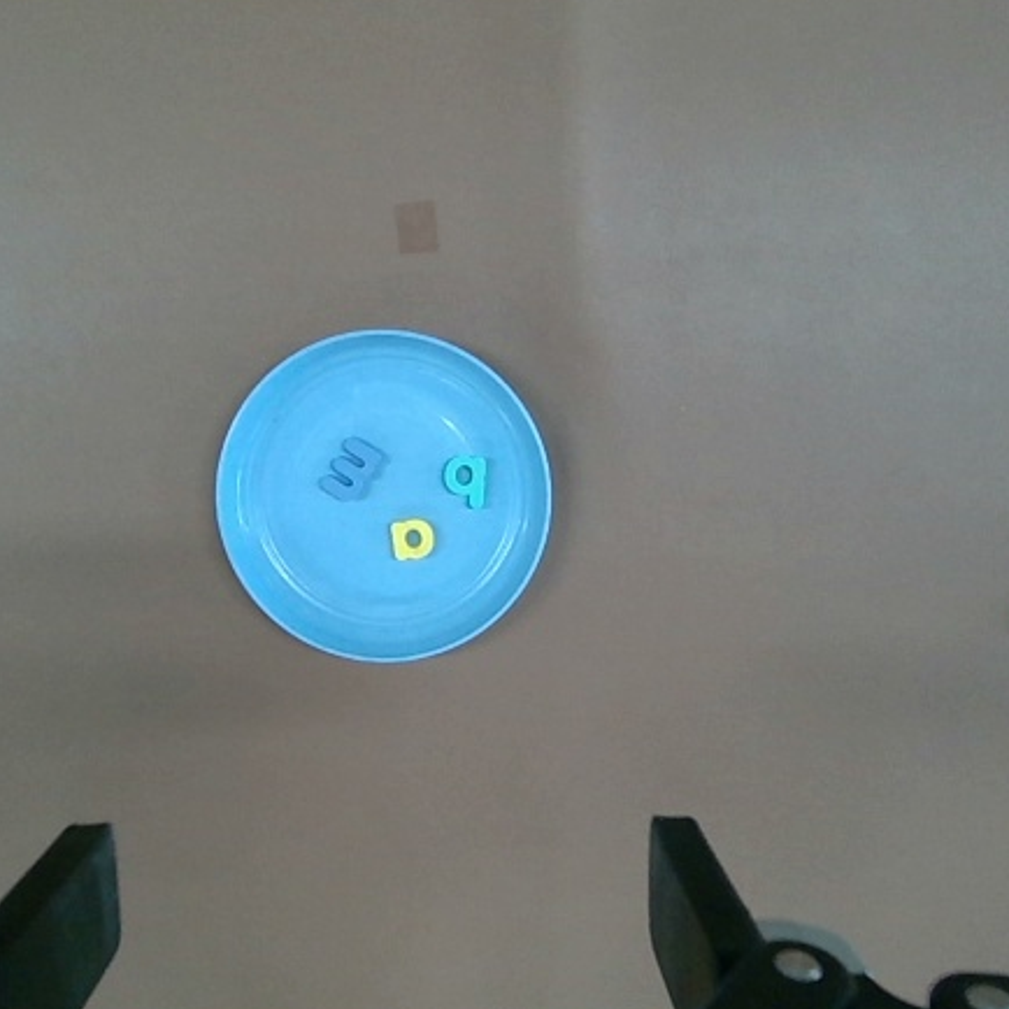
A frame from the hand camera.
Before the grasp: does the blue plate fit within a 0.5m grip aperture? Write 1 for yes and 0 for no.
1
How far is the blue plate from me, looking through this camera?
Approximately 0.555m.
